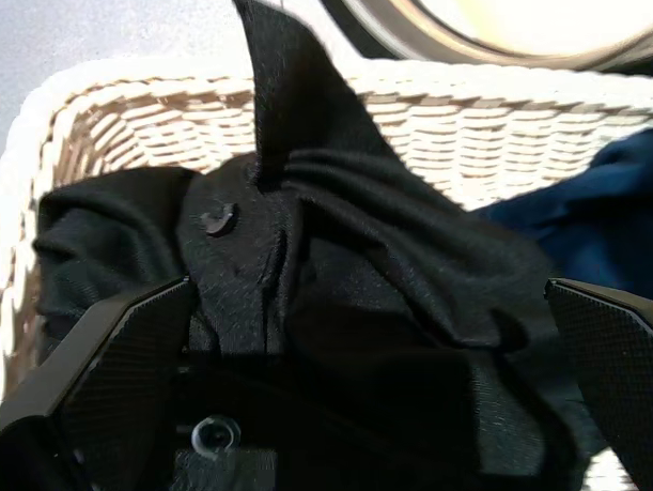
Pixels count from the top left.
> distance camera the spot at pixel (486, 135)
~7.6 in
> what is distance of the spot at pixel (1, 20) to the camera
~30.6 in
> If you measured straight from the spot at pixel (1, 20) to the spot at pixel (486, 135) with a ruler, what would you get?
~38.2 in
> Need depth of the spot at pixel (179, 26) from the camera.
~29.3 in
